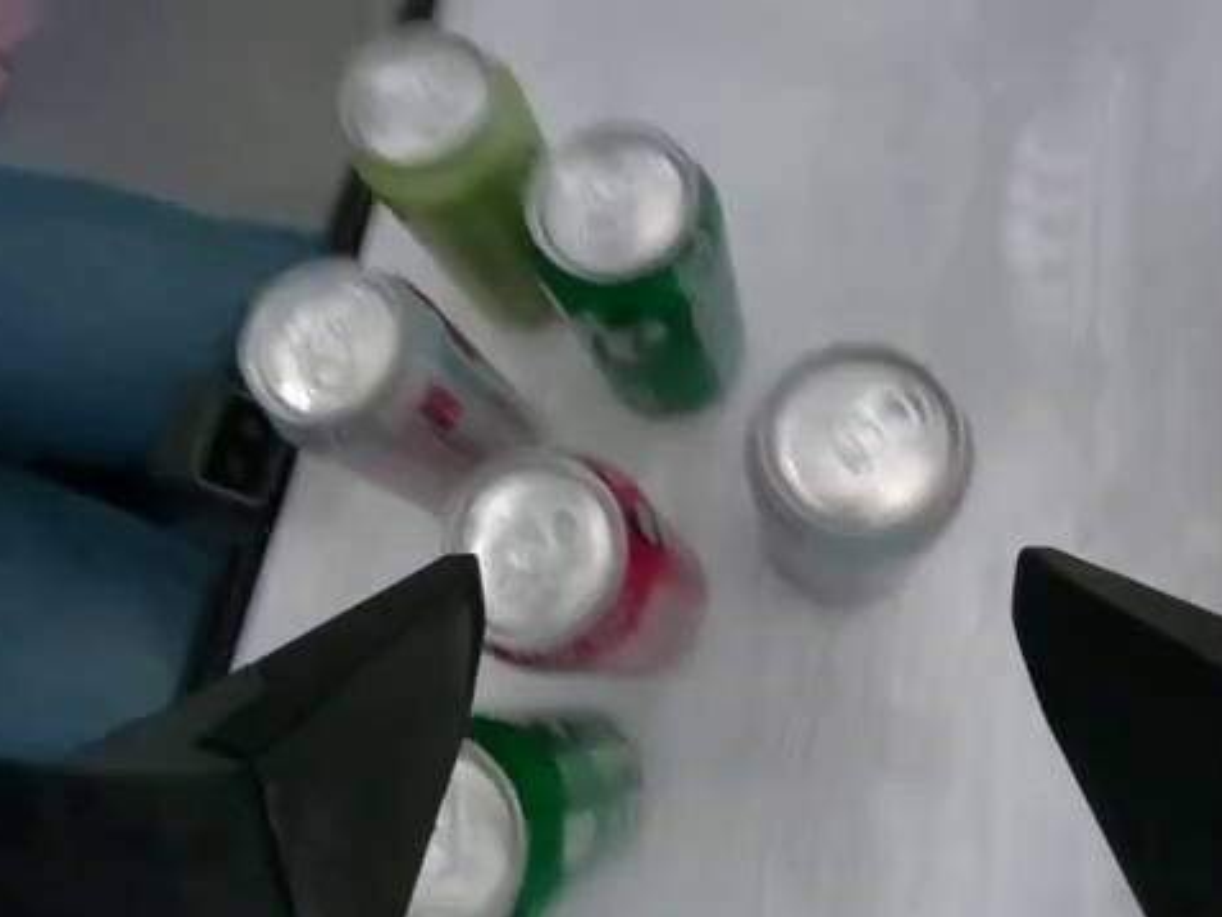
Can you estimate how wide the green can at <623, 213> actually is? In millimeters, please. about 60 mm
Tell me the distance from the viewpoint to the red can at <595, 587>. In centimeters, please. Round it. about 23 cm
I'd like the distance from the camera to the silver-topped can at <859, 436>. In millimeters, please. about 228 mm
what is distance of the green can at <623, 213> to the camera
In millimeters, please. about 257 mm
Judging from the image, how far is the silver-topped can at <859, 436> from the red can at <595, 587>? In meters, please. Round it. about 0.08 m
